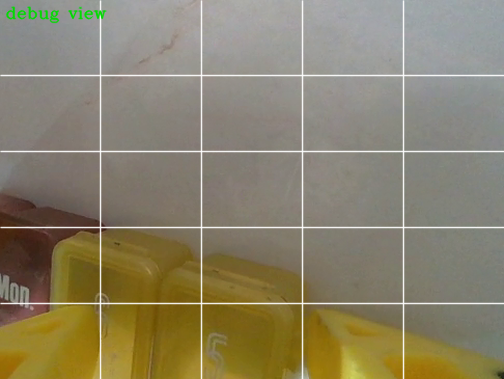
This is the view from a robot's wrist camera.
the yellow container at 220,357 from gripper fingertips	1.2 cm
